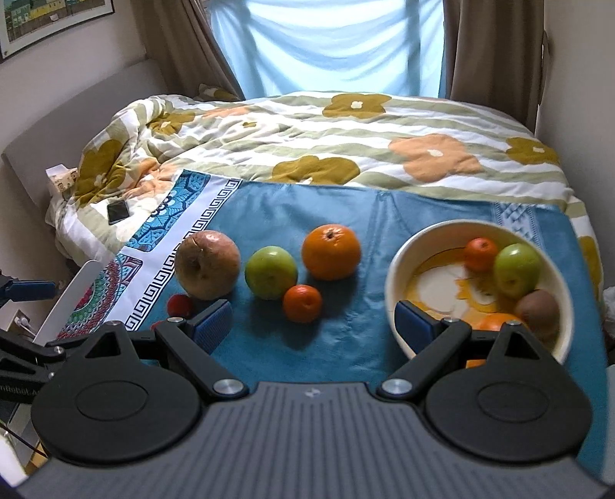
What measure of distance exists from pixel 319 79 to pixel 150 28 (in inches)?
45.41

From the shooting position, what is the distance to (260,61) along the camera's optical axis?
1.460 metres

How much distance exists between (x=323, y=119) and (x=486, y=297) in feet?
3.249

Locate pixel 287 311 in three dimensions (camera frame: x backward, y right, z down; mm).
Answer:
(-258, -21, 69)

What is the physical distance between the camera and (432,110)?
999 millimetres

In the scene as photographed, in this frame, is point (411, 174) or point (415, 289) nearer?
point (415, 289)

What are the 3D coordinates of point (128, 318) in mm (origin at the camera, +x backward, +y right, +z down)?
(-291, -225, 100)

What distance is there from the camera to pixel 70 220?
0.788 m

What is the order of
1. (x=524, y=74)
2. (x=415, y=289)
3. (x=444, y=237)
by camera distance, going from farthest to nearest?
(x=524, y=74) > (x=444, y=237) > (x=415, y=289)

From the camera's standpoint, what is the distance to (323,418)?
4.5cm

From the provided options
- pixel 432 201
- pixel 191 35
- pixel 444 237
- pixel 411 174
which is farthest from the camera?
pixel 191 35

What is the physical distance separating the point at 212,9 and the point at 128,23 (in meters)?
0.553

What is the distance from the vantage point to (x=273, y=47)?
1380 mm

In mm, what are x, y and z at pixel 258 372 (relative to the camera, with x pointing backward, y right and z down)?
(-236, -48, 123)

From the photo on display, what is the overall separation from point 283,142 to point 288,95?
43.9 cm

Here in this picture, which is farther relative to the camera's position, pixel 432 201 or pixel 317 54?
pixel 317 54

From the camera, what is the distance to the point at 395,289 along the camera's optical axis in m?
0.251

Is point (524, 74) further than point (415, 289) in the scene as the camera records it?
Yes

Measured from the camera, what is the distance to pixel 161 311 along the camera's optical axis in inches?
11.63

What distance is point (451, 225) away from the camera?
291 mm

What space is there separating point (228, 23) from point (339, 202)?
1615 millimetres

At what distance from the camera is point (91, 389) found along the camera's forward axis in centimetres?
4.1

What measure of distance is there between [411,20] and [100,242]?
1669mm
